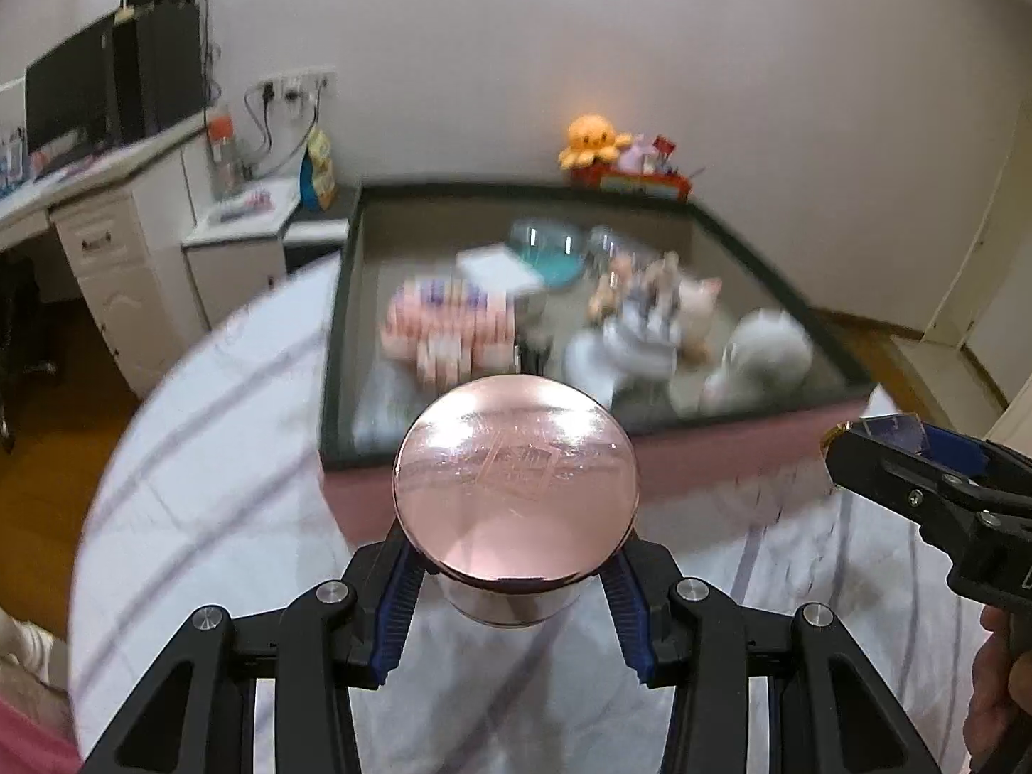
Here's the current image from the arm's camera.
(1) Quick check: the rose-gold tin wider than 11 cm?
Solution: no
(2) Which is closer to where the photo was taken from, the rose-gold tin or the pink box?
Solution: the rose-gold tin
